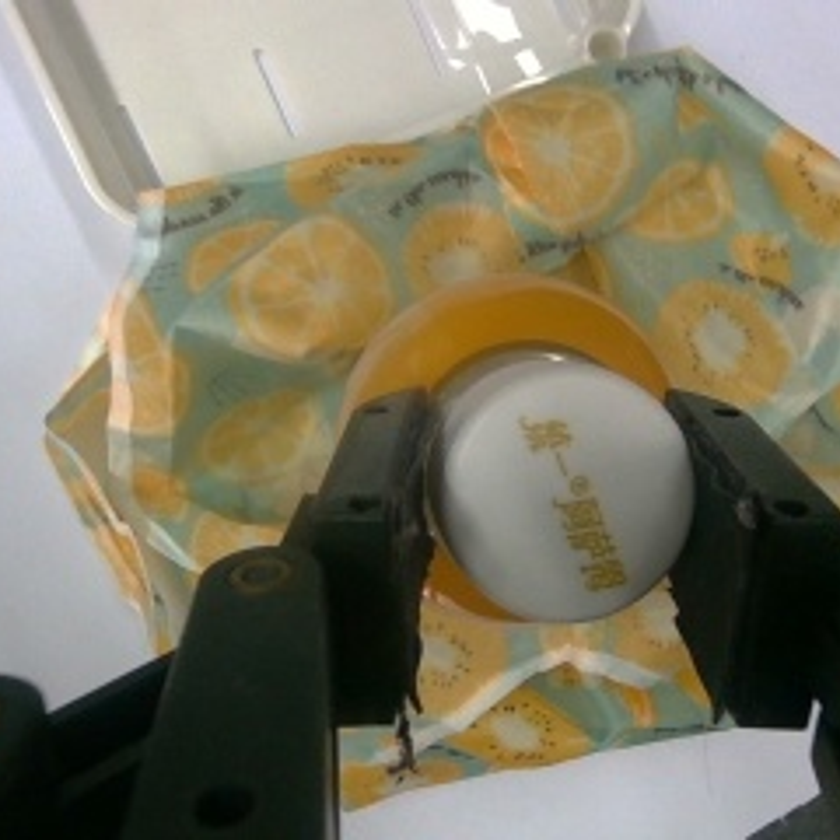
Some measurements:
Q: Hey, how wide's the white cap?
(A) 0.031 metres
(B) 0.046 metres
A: A
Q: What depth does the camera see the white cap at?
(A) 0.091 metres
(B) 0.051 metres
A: A
